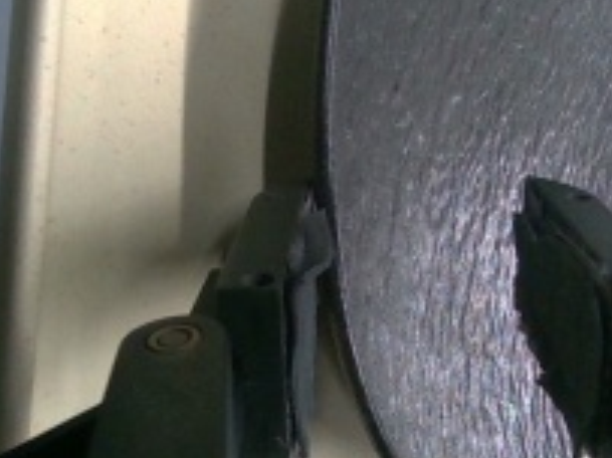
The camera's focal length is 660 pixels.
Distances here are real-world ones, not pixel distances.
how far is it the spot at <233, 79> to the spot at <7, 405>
0.065 meters
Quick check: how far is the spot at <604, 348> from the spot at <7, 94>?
0.081 meters
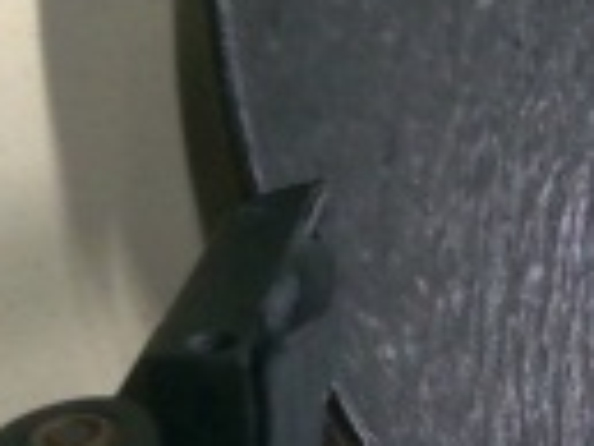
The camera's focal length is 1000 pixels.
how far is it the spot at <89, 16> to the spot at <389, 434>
0.068 meters
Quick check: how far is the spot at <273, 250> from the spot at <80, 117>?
0.050 meters
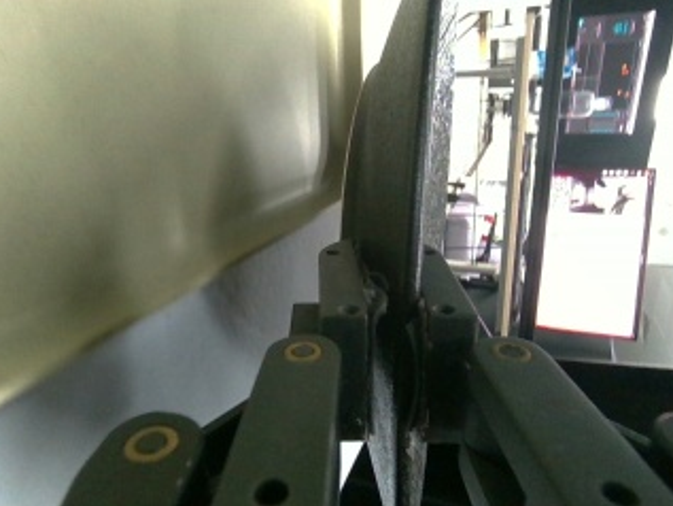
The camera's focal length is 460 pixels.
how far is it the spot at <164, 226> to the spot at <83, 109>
0.040 meters
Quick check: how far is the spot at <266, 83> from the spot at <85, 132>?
0.080 meters
